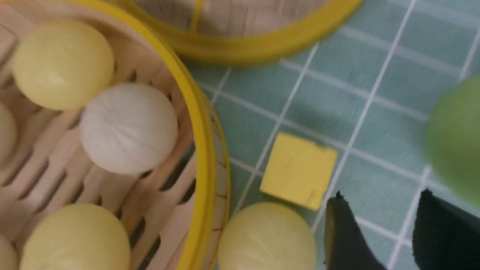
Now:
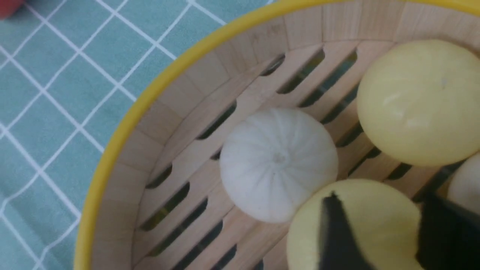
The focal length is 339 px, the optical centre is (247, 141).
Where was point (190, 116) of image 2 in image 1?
out of view
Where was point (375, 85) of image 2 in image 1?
[18, 65]
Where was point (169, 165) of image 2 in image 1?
out of view
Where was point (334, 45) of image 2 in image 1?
[18, 36]
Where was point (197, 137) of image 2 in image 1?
out of view
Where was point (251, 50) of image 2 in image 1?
out of view
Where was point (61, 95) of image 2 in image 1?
out of view
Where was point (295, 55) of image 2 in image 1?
out of view
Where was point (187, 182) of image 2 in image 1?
out of view
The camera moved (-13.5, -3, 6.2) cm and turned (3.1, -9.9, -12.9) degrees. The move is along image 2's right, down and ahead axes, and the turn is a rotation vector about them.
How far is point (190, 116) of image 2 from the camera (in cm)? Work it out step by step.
Same point in image 1: out of view, so can't triangulate
Depth by eye ≈ 18.6 cm
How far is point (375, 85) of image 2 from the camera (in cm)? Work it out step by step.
Same point in image 1: (18, 65)
Lens distortion: small
With the camera's turn undone = (18, 65) rotated by (-3.1, 9.9, 12.9) degrees = (115, 52)
Disparity in x = 115 − 375 = -260 px
Pixels from centre = 115 − 247 = -132 px
Depth = (focal length × move right − pixels from centre × move ahead) ÷ disparity = (339 × (-13.5) − (-132) × 6.2) ÷ (-260) = (-4576.5 − (-818.4)) ÷ (-260) = -3758.1 ÷ (-260) = 14.5 cm
